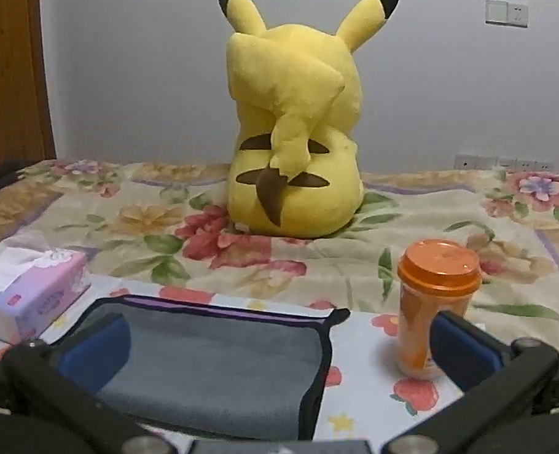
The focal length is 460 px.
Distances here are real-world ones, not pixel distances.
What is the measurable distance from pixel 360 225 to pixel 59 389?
0.77 metres

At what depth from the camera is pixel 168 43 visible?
169.3 centimetres

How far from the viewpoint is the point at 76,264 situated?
563mm

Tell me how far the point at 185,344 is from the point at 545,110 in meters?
1.62

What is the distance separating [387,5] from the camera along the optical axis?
0.75 metres

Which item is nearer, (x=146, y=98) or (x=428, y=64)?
(x=428, y=64)

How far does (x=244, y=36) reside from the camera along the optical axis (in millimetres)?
686

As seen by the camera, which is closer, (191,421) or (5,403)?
(5,403)

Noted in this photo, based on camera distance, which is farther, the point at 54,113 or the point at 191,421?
the point at 54,113

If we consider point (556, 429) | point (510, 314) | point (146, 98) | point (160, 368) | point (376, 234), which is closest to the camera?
point (556, 429)

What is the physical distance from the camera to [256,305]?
1.853ft

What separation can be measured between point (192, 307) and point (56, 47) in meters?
1.78

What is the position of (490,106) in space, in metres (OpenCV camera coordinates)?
(0.799, -0.450, 1.547)

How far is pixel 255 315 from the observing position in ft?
1.77

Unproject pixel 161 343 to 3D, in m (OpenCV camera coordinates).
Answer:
(-0.131, 0.130, 0.481)

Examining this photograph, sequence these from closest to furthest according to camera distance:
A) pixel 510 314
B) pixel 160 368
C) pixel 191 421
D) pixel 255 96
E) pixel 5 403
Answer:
pixel 5 403 < pixel 191 421 < pixel 160 368 < pixel 510 314 < pixel 255 96

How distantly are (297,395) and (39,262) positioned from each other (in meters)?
0.37

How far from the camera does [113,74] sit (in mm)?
1790

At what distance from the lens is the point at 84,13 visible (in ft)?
5.56

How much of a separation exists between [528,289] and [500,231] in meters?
0.19

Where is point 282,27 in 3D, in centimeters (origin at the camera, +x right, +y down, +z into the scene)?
(0.5, -34.0, 72.6)

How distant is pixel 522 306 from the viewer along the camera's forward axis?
558 millimetres

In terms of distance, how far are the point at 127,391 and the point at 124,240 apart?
1.393 ft
